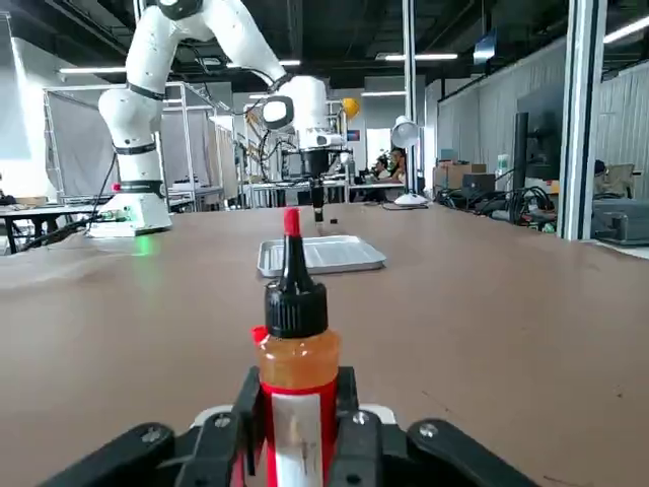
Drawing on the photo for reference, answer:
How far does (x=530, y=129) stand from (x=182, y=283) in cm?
132.3

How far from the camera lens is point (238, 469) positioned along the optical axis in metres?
0.107

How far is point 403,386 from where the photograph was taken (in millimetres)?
272

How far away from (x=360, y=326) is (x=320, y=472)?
0.820ft

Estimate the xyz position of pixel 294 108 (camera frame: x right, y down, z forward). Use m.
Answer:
(-0.068, -0.298, 0.851)

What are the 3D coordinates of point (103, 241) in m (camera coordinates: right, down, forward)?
(-0.569, -0.008, 1.001)

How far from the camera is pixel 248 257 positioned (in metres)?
0.726

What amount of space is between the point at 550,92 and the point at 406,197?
630 millimetres

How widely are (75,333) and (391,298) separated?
338 millimetres

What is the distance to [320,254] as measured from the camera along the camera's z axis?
0.700 metres

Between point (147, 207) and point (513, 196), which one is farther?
point (147, 207)

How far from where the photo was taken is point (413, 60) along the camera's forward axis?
171.0 cm

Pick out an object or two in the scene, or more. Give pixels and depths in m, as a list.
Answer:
- oil bottle [296,374]: 0.124 m

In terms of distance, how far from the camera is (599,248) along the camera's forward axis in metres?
0.655

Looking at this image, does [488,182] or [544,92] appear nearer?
[544,92]

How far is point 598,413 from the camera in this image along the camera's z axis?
0.761ft

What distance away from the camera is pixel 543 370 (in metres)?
0.281

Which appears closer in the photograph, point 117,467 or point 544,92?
point 117,467
